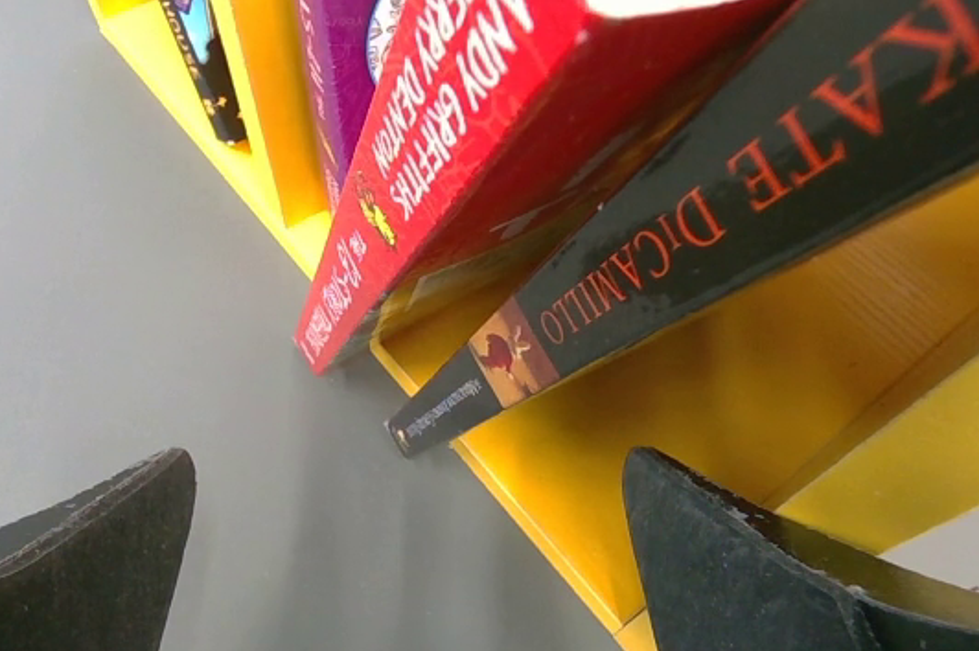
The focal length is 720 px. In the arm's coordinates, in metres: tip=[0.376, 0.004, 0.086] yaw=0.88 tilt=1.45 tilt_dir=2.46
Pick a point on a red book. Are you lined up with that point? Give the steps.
Red book: pixel (556, 46)
Spot straight below the gripper: (413, 572)
Offset right in the image ≈ 0.015 m
Offset up in the image ≈ -0.010 m, after correcting for the viewing angle (in raw pixels, the point is above the landing spot)
Image right, in the arm's axes = (cos(yaw), sin(yaw)) = (cos(0.88), sin(0.88)) = (0.637, 0.771)
Image up, in the arm's axes = (-sin(yaw), cos(yaw)) = (-0.771, 0.637)
Move = offset right × image right + offset up × image up = 0.015 × (0.637, 0.771) + (-0.010) × (-0.771, 0.637) = (0.017, 0.005) m
Goal = tip + move = (0.376, 0.004) + (0.017, 0.005) = (0.393, 0.009) m
Distance to move = √(0.017² + 0.005²) = 0.018 m
Lined up (within 0.02 m)? 0.018 < 0.02, so yes
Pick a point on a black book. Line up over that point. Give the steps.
Black book: pixel (755, 194)
Spot straight below the gripper: (413, 572)
Offset right in the image ≈ 0.035 m
Offset up in the image ≈ -0.014 m, after correcting for the viewing angle (in raw pixels, the point is above the landing spot)
Image right, in the arm's axes = (cos(yaw), sin(yaw)) = (cos(0.88), sin(0.88)) = (0.637, 0.771)
Image up, in the arm's axes = (-sin(yaw), cos(yaw)) = (-0.771, 0.637)
Move = offset right × image right + offset up × image up = 0.035 × (0.637, 0.771) + (-0.014) × (-0.771, 0.637) = (0.033, 0.018) m
Goal = tip + move = (0.376, 0.004) + (0.033, 0.018) = (0.409, 0.022) m
Distance to move = √(0.033² + 0.018²) = 0.038 m
Lined up to begin with (within 0.02 m)? 0.038 ≥ 0.02, so no
